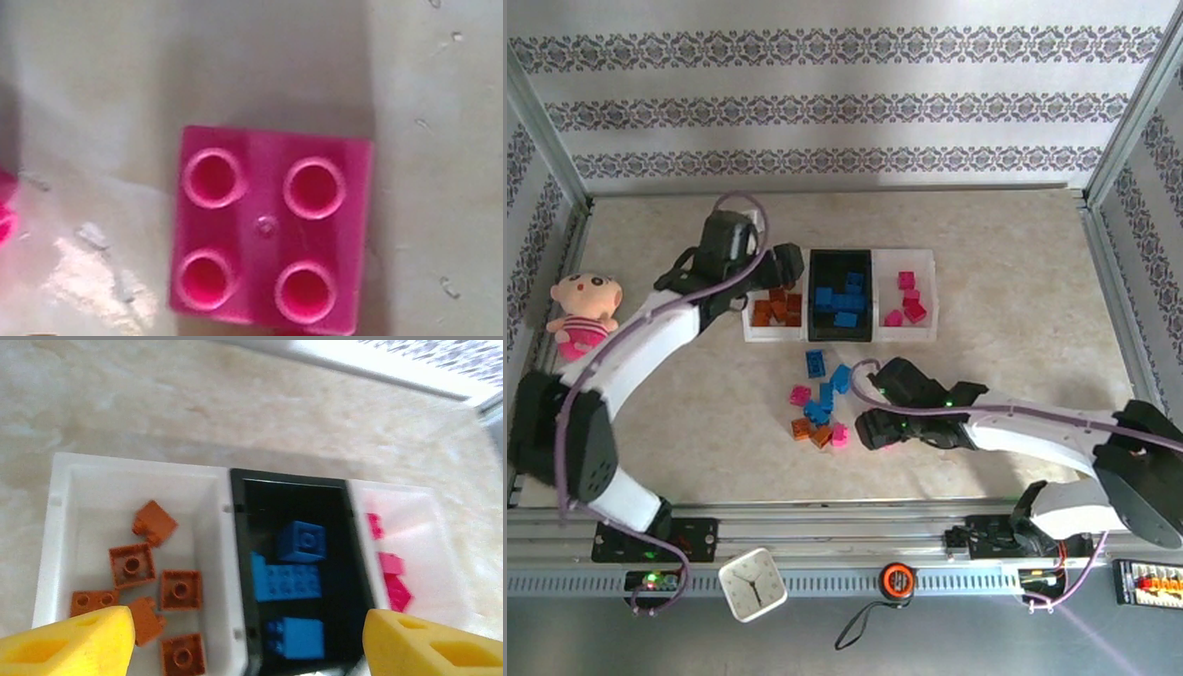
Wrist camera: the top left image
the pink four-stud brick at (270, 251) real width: 31 millimeters.
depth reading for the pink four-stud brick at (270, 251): 101 millimeters.
